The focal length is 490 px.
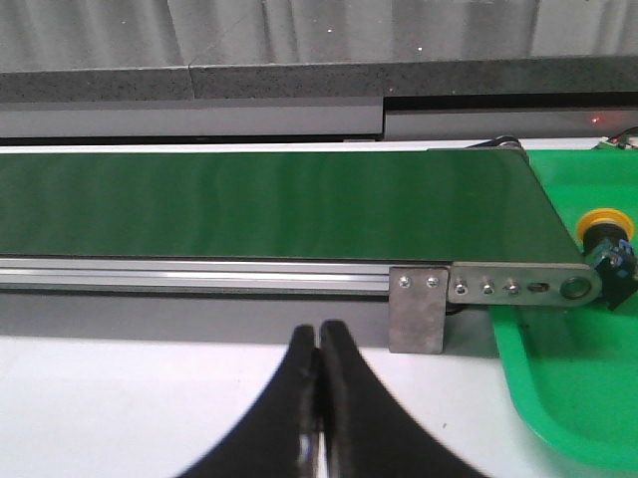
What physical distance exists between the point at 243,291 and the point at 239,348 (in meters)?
0.048

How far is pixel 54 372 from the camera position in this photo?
32.4 cm

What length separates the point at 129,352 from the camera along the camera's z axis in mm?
336

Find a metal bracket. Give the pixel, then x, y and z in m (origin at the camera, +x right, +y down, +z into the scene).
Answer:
(418, 310), at (0.063, 0.051, 0.300)

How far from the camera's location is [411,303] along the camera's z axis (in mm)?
298

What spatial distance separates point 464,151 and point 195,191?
0.218 m

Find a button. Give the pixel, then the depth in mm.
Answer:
[606,239], 337 mm

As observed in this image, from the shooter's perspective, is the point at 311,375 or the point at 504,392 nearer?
the point at 311,375

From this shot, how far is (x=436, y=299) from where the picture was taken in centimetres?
29.4

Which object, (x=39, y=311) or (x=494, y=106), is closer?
(x=39, y=311)

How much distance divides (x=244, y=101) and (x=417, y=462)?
0.580m

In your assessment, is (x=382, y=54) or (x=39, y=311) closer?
(x=39, y=311)

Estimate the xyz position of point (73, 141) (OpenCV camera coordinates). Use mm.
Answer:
(-317, -112, 647)

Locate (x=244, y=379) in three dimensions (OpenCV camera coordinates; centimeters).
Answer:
(-4.5, 9.6, 31.1)

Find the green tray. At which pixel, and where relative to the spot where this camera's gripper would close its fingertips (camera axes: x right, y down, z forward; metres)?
(578, 398), offset (0.147, 0.066, 0.165)

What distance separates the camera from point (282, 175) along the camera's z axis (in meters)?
0.387

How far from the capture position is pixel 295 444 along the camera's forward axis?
0.068 meters

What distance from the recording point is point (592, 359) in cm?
30.4

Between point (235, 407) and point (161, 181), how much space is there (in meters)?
0.188

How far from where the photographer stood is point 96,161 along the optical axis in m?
0.427
